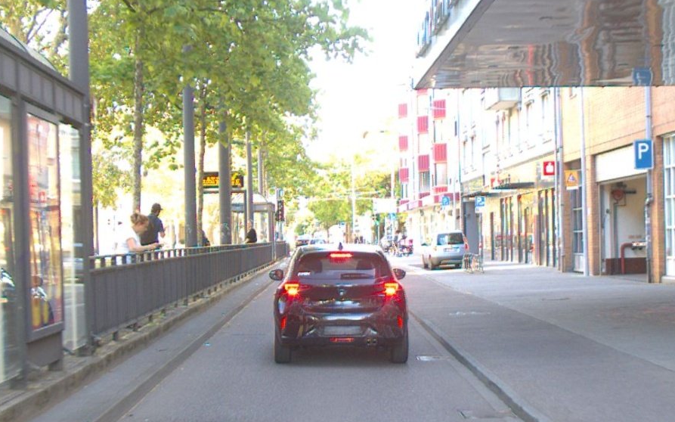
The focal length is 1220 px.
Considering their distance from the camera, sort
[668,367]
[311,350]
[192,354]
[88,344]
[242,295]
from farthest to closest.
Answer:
[242,295]
[192,354]
[311,350]
[668,367]
[88,344]

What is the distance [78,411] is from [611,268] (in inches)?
1304

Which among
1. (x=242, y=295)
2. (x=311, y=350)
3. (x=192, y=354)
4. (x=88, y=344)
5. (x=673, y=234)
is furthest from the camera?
(x=673, y=234)

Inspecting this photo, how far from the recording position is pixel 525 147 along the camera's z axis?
5320 cm

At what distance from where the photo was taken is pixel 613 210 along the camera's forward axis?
41.7 m

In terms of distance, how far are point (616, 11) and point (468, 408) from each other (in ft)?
26.1

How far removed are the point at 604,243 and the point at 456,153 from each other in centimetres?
3568

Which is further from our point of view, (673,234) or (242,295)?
(673,234)

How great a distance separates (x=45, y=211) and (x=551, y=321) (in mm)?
11930

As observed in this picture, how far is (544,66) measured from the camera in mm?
22917

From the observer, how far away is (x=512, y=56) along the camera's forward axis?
70.1 feet

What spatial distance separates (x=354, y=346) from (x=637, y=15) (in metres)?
6.75

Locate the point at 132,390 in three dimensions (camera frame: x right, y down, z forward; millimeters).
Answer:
(-1985, 1662, 11844)

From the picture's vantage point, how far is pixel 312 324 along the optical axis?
14.5m

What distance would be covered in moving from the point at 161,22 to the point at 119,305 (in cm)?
645

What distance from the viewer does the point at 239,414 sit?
1124 cm

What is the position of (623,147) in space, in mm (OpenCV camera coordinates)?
(8772, -1847, 37431)

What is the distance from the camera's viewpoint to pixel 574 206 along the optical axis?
149 ft

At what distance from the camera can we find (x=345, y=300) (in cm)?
1446

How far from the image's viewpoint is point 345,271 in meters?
14.9

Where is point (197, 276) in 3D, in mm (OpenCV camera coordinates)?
(-2615, 1172, 22888)

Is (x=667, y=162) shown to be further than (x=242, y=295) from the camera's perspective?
Yes
